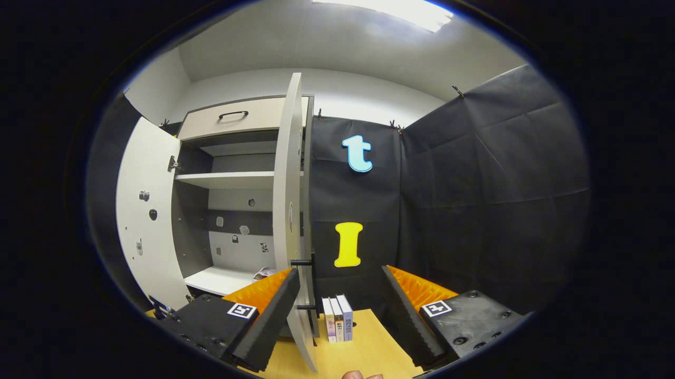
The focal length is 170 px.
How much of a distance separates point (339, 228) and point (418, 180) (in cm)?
59.3

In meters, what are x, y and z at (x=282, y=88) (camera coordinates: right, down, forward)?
(-0.574, -1.227, 1.358)

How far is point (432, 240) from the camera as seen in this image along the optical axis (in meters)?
0.791

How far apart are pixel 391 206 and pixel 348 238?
36.8 centimetres

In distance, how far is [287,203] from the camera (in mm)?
219

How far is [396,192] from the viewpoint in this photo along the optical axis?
1102 mm

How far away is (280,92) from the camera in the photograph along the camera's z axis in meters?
1.334

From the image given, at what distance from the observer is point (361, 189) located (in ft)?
3.467

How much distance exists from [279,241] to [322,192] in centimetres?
81.7

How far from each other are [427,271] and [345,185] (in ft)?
2.515

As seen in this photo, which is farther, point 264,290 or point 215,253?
point 215,253

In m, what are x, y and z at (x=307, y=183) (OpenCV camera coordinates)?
(-0.086, -0.030, 0.462)

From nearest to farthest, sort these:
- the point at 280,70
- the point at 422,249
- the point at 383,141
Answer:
the point at 422,249 < the point at 383,141 < the point at 280,70

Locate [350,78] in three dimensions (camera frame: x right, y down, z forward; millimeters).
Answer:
(152, -1693, 1702)

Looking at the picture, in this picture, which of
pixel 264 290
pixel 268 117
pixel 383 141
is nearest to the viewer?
pixel 264 290

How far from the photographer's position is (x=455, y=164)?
0.711 m

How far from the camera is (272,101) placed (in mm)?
485

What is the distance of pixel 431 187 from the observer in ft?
2.846

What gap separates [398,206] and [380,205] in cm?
14.0

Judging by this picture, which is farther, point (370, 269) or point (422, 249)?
point (370, 269)

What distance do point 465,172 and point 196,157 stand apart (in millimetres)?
1247

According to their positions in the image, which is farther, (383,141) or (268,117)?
(383,141)

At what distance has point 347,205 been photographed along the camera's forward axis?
102.4 centimetres
